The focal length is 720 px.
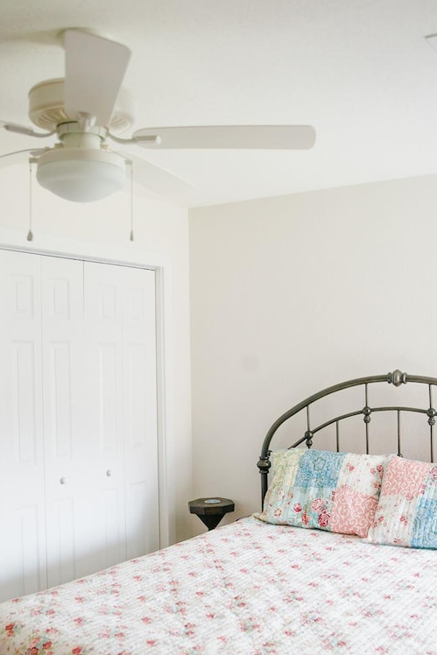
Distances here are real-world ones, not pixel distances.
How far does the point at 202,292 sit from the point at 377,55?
2.43m

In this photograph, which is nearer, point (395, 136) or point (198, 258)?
point (395, 136)

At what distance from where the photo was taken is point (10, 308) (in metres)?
3.50

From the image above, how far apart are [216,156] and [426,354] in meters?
1.50

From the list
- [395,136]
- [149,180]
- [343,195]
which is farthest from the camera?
[343,195]

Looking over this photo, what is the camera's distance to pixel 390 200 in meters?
3.94

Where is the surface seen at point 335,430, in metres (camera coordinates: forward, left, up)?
(4.04, -0.67, -0.58)

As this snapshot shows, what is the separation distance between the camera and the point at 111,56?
65.7 inches

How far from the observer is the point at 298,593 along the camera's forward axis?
8.62 ft

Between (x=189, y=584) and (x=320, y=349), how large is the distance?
1774mm

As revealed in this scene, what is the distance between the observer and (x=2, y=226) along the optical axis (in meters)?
3.42

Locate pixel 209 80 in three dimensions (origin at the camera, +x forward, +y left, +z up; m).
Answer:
(2.54, 0.03, 0.86)

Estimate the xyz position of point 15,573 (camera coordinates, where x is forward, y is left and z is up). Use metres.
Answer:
(3.42, 0.98, -1.18)

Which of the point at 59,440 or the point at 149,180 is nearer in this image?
the point at 149,180

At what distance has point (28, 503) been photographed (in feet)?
11.6

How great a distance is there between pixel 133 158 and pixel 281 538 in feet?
6.32

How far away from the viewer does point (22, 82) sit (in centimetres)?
253

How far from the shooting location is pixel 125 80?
254 centimetres

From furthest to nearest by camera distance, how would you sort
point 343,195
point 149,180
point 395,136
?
1. point 343,195
2. point 395,136
3. point 149,180

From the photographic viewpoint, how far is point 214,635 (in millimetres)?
2257

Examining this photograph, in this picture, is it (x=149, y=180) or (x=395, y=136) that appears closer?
(x=149, y=180)

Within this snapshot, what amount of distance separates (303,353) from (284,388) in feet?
0.80

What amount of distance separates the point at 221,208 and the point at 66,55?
9.58 feet
